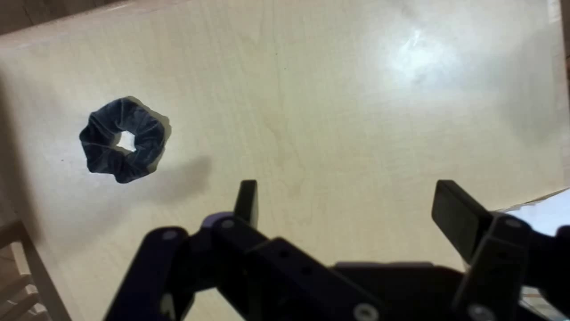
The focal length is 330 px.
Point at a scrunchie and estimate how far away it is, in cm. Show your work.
Pixel: (121, 116)
Endpoints: (87, 123), (154, 160)
Apparent span = sqrt((154 - 87)**2 + (160 - 123)**2) = 77 px
Physical span ~ 9.1 cm
Distance from the camera = focal length * physical span / apparent span = 330 * 9.1 / 77 = 39.0 cm
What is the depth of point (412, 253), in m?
0.473
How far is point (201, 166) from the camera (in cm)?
43.0
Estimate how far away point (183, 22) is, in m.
0.391
